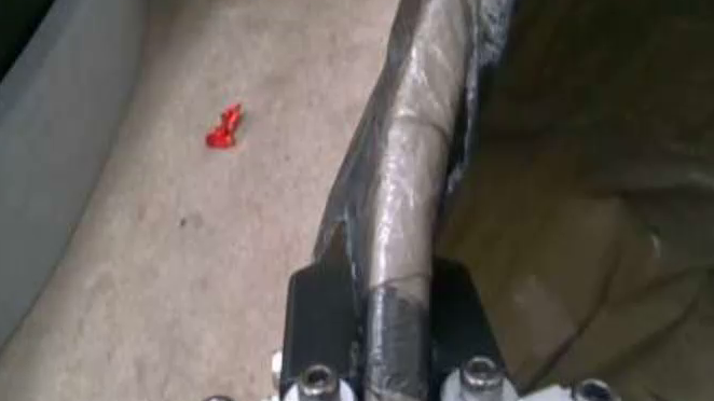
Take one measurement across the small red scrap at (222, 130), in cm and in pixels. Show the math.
Actual size ≈ 6.3 cm
Edge pixels: (218, 147), (230, 106)
Size in pixels = sqrt((230 - 218)^2 + (147 - 106)^2) = 43 px
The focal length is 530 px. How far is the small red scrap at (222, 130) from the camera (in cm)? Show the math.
Distance = focal length * actual size / size in pixels = 530 * 6.3 / 43 = 77.7 cm
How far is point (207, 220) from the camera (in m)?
0.727
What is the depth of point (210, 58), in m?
0.958
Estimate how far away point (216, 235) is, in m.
0.709
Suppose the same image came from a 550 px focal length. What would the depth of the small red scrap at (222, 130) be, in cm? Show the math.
Distance = focal length * actual size / size in pixels = 550 * 6.3 / 43 = 80.6 cm
